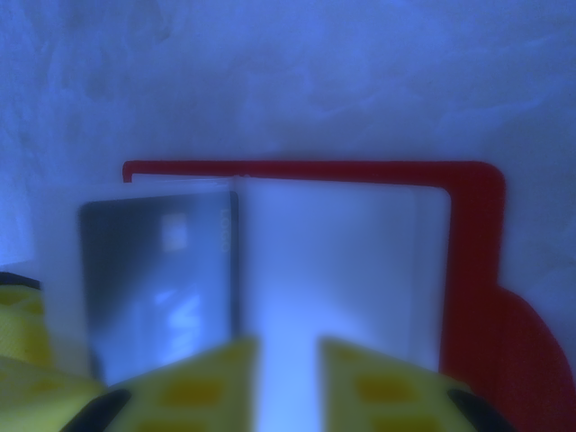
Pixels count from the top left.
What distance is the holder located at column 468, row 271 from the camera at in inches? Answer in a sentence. I'd estimate 3.4 in.
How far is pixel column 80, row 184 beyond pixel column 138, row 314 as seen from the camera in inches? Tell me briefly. Around 5.2 in deeper.
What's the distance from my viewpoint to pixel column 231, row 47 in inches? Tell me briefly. About 5.0 in from the camera.
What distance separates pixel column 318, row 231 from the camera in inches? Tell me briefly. Somewhere near 4.1 in.
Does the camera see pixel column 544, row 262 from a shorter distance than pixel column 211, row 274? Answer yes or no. yes
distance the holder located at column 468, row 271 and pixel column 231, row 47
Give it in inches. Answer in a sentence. I'd say 4.2 in.
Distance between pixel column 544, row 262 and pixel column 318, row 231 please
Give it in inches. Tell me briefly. approx 2.2 in
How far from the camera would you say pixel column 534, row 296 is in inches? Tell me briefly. 3.1 in or so.
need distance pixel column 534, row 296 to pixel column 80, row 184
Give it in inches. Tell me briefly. Best guess: 9.5 in.
